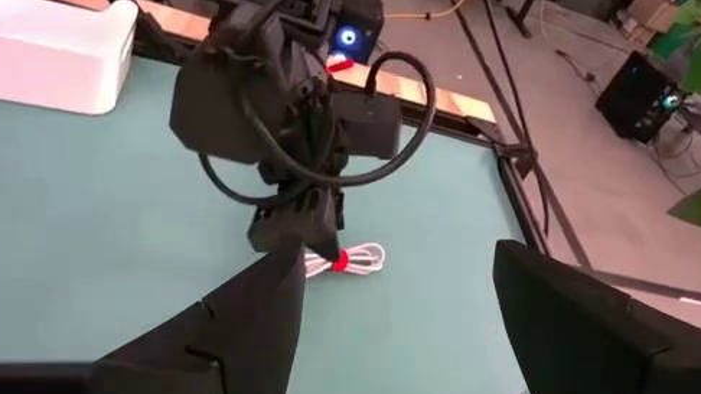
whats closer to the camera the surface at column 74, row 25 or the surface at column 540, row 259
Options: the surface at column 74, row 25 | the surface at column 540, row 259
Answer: the surface at column 540, row 259
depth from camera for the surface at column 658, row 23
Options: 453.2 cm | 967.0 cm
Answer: 453.2 cm
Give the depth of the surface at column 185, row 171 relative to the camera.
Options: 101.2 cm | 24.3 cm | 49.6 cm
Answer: 49.6 cm
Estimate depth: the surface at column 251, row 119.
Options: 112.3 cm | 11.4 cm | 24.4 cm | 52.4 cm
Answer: 24.4 cm
